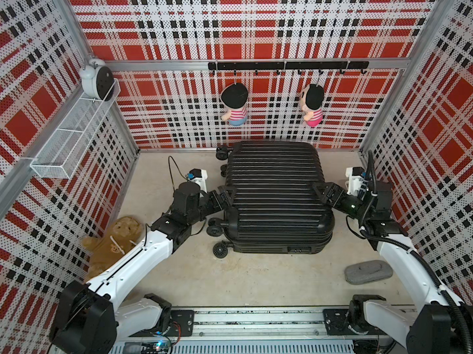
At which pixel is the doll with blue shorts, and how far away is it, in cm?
(234, 96), 94.1 cm
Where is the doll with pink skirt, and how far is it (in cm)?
(312, 95), 97.5 cm
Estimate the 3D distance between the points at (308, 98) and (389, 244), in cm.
61.6
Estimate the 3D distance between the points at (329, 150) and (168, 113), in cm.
82.4
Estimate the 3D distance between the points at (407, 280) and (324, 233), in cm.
27.1
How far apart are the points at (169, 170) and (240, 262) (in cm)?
46.0
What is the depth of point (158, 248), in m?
0.532
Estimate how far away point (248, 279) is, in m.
0.840
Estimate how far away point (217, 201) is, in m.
0.704
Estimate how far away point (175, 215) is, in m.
0.627
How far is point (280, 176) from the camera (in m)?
0.864
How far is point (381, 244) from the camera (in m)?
0.568
